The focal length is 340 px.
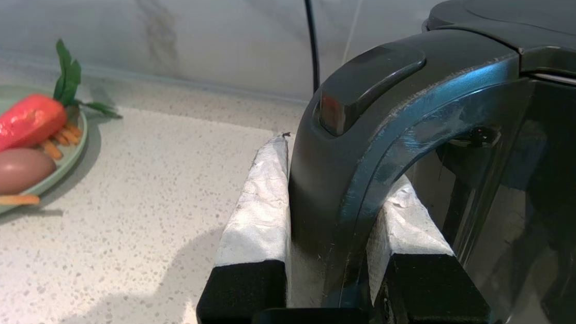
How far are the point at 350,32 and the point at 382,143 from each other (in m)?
0.35

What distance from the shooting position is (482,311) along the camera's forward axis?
0.07 m

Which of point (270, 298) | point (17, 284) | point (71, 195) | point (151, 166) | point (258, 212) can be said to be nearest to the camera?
point (270, 298)

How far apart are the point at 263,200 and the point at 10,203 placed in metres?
0.29

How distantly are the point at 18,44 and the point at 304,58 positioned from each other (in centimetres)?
33.8

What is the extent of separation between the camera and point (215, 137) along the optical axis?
0.44m

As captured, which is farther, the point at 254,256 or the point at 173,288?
the point at 173,288

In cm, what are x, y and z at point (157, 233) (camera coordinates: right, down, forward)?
(-12.7, 7.0, 32.5)

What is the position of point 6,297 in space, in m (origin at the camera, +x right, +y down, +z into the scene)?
(-0.221, 0.107, 0.262)

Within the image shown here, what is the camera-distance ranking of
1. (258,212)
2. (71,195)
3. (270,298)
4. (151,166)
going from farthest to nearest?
(151,166) > (71,195) > (258,212) > (270,298)

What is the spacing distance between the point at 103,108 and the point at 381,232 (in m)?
0.42

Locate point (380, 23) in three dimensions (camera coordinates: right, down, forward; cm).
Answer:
(10.9, -16.3, 39.0)

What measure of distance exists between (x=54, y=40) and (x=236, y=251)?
43.7cm

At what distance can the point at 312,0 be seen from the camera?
0.37 metres

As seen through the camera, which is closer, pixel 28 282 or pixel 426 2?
pixel 28 282

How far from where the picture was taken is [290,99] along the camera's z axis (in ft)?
1.49

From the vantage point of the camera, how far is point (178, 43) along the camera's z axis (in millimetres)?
400

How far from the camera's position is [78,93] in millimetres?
431

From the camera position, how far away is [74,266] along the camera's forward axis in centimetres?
28.8

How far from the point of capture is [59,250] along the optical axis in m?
0.30

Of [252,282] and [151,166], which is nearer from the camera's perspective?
[252,282]

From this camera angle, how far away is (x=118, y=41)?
39.6cm

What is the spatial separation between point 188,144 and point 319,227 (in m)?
0.35
